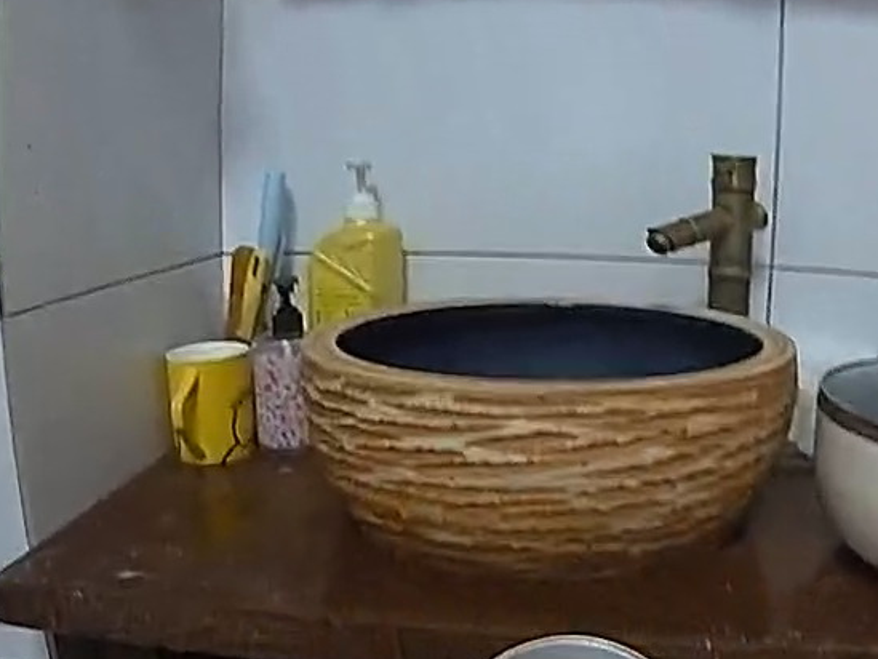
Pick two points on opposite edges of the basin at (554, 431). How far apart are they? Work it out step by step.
Actual size ≈ 33.7 cm
Edges: (309, 438), (787, 438)
Size in pixels = 787 - 309 = 478 px
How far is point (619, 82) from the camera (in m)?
0.934
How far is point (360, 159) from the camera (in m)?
0.978
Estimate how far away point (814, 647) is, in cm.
58.6
